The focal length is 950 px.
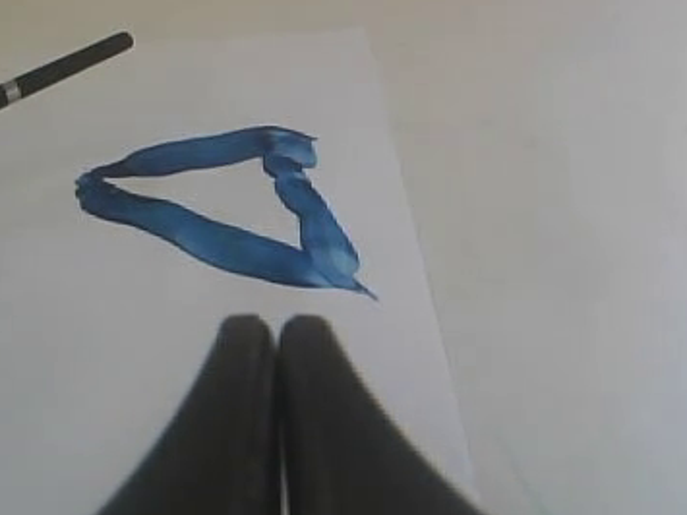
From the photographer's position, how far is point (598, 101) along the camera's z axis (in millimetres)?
438

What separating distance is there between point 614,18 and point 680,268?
0.600ft

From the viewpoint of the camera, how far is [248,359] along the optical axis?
0.11m

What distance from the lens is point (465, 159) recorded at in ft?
1.34

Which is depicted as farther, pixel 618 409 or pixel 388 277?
pixel 388 277

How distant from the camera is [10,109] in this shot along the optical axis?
1.451 ft

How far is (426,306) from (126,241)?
0.393 ft

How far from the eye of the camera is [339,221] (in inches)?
14.96

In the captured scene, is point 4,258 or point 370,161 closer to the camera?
point 4,258

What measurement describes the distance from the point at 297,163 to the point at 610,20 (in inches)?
7.65

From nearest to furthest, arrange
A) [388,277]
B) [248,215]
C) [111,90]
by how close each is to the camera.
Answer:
[388,277]
[248,215]
[111,90]

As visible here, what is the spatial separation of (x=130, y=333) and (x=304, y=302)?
6.3 centimetres

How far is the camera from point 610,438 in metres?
0.31

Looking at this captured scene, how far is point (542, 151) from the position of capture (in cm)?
41.2

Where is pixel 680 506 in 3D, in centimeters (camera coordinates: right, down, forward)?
(9.4, 6.9, 29.4)

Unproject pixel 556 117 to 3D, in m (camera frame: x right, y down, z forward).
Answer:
(0.094, -0.063, 0.430)

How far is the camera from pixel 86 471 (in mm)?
300

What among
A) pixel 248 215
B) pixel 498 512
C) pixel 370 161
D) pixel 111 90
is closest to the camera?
pixel 498 512

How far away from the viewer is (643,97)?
17.34 inches

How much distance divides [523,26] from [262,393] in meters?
0.42

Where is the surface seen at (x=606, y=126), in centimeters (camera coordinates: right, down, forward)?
(11.4, -5.7, 42.4)

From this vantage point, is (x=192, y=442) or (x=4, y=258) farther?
(x=4, y=258)

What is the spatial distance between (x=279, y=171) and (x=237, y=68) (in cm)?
8.8
